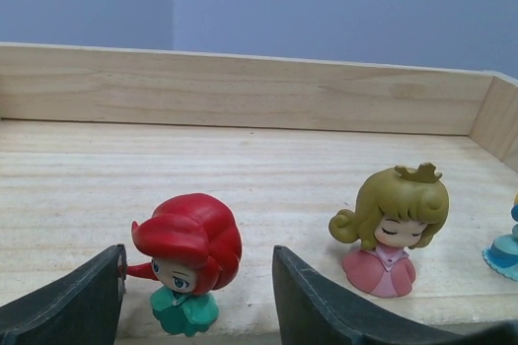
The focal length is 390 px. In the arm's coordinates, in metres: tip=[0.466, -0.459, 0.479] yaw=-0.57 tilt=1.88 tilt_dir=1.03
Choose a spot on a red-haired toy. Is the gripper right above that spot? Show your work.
Red-haired toy: at (187, 262)
Where the gripper would land: (198, 255)
Error right in the image ≈ -0.003 m
Error up in the image ≈ -0.027 m
Image right, in the arm's axes = (cos(yaw), sin(yaw)) = (cos(-0.57), sin(-0.57)) = (0.842, -0.540)
Image up, in the arm's axes = (-sin(yaw), cos(yaw)) = (0.540, 0.842)
Move = error right × image right + error up × image up = -0.003 × (0.842, -0.540) + (-0.027) × (0.540, 0.842) = (-0.017, -0.021) m
New position = tip + move = (0.466, -0.459) + (-0.017, -0.021) = (0.449, -0.480) m
Length of the move = √((-0.017)² + (-0.021)²) = 0.027 m
Lined up (within 0.02 m)? 0.027 ≥ 0.02, so no
